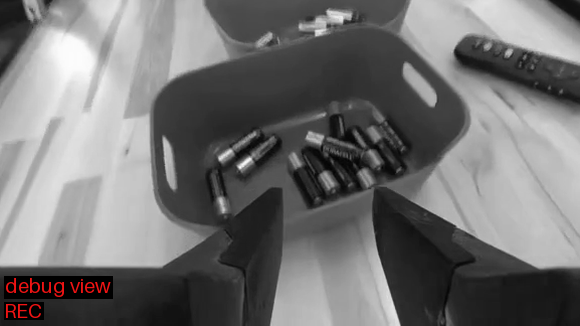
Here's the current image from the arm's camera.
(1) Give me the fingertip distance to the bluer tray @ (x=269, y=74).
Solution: 19.8cm
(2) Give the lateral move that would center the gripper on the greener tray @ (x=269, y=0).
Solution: Left: 4.3cm
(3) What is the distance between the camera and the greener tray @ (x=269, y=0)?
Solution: 40.9cm
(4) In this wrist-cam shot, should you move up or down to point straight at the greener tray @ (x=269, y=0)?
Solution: Up
